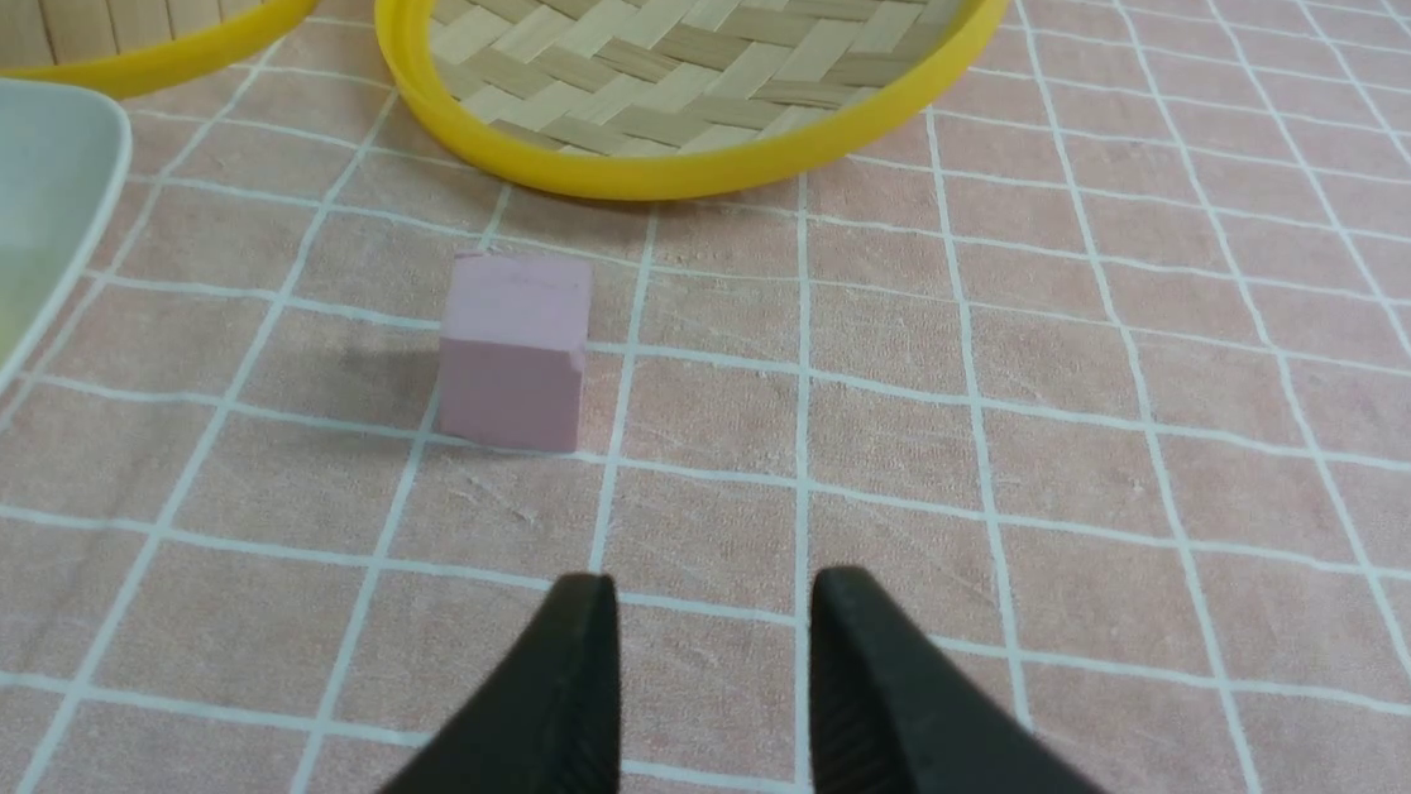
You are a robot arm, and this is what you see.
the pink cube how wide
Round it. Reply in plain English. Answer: The true width of the pink cube is 3 centimetres.
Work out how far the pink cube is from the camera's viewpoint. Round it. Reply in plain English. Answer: The distance between the camera and the pink cube comes out to 26 centimetres.
